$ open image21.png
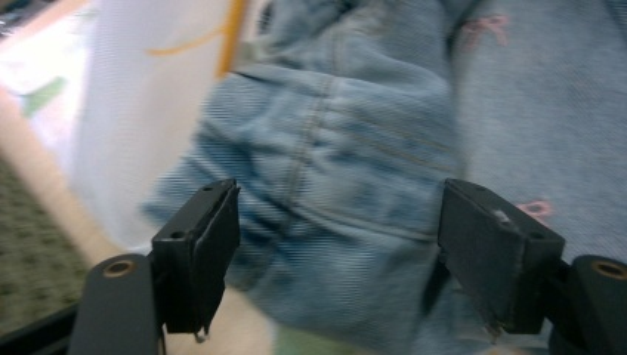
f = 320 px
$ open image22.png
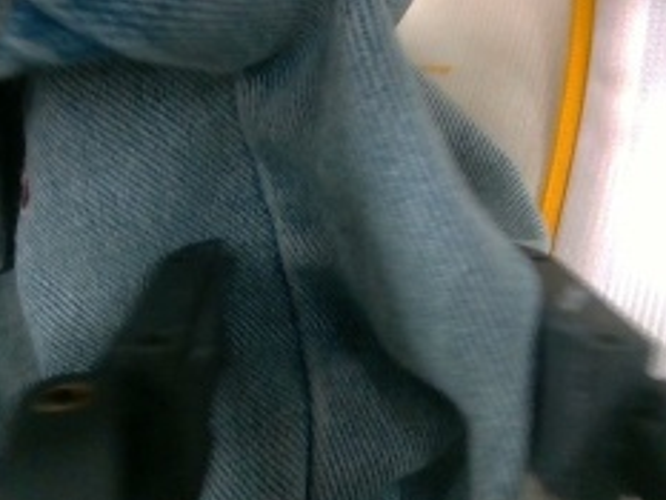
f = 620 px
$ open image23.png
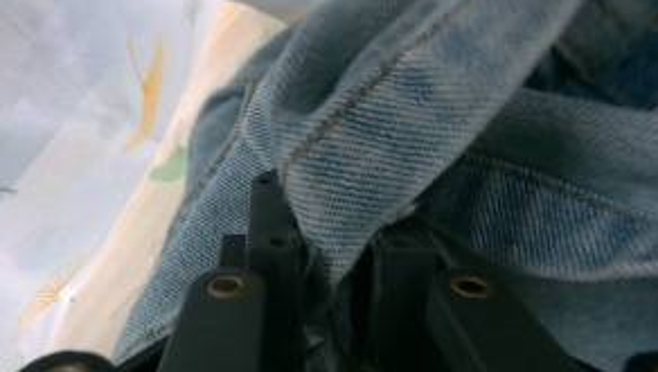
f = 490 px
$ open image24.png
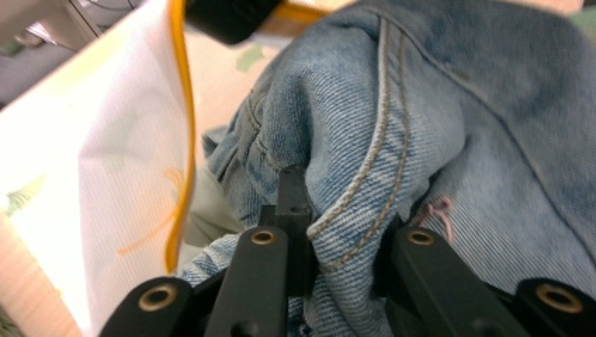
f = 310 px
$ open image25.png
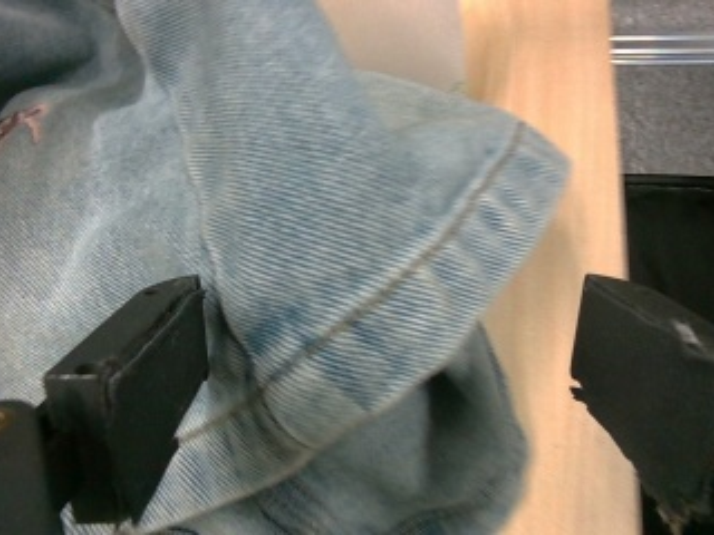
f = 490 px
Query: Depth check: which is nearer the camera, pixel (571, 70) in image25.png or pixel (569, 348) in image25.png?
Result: That would be pixel (569, 348) in image25.png.
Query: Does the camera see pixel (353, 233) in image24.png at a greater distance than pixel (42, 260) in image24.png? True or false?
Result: false
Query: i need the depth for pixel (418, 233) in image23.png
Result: Around 8.2 centimeters.
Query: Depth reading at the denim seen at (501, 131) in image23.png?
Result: Close to 10.4 centimeters.
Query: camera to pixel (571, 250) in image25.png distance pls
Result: It's 17.3 centimeters away.
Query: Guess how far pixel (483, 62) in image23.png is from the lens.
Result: 8.3 centimeters or so.
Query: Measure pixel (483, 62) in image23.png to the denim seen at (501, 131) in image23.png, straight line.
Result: That's roughly 2.5 centimeters.
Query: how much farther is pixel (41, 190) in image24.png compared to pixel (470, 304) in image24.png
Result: The gap is 24.0 centimeters.
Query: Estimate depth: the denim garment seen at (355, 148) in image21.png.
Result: Roughly 9.4 centimeters.
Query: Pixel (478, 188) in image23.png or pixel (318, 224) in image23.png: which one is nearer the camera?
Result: Pixel (318, 224) in image23.png.
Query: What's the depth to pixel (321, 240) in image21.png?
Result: Somewhere near 9.1 centimeters.
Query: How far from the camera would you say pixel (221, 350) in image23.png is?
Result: 5.6 centimeters.
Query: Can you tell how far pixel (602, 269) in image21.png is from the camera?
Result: 6.0 centimeters or so.
